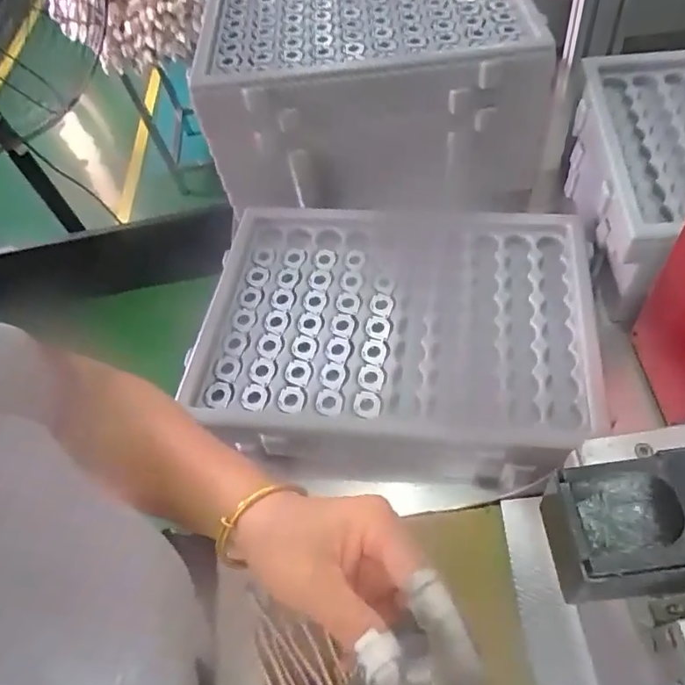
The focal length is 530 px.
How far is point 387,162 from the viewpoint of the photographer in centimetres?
66.1

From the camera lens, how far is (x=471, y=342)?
20.35 inches

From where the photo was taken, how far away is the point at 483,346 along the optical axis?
0.513 m

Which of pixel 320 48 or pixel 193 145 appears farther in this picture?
pixel 193 145

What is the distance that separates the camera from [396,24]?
0.633 meters

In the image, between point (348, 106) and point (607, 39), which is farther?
point (607, 39)

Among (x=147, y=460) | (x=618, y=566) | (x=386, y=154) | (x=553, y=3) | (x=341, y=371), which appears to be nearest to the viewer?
(x=618, y=566)

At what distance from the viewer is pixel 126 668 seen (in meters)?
0.237

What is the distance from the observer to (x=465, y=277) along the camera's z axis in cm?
56.0

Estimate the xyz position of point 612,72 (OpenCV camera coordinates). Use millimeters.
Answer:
(317, -318, 588)

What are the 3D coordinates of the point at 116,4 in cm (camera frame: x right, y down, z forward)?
(-59.0, -89.3, 146.6)

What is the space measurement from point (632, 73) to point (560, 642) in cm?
60.5

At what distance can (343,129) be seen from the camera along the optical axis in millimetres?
616

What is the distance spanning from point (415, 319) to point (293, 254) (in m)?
0.169

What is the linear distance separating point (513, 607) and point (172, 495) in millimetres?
251

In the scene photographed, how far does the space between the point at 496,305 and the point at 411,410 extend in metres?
0.149

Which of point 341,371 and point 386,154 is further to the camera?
point 386,154

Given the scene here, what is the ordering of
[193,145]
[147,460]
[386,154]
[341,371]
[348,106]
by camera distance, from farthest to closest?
[193,145]
[386,154]
[348,106]
[341,371]
[147,460]

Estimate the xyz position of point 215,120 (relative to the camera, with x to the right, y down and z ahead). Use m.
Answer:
(-0.139, -0.248, 0.607)

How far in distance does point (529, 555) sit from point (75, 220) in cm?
122.6

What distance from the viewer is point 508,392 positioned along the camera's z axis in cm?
47.7

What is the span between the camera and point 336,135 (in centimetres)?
62.0

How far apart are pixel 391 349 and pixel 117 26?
1492 mm
